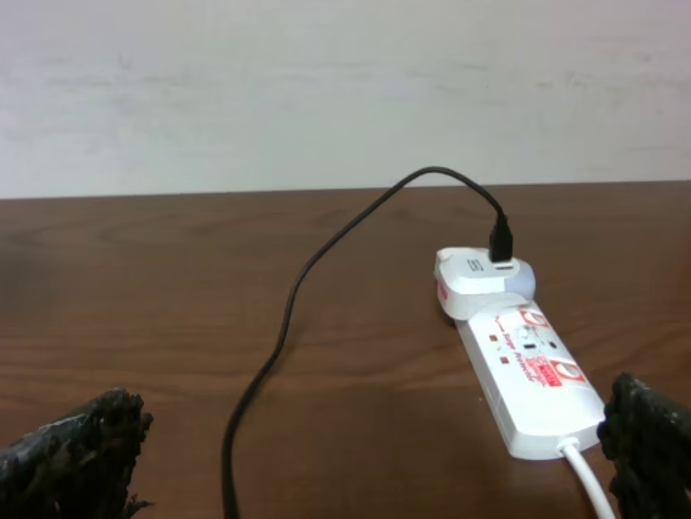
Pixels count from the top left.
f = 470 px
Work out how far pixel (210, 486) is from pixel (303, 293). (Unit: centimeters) 18.9 centimeters
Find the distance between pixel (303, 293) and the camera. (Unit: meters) 0.421 meters
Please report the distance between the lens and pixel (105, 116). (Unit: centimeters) 55.9 centimeters
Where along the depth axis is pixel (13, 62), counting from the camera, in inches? 20.7 inches
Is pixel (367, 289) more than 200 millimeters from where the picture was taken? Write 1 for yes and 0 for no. 1
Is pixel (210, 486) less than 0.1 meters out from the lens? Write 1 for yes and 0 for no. 0
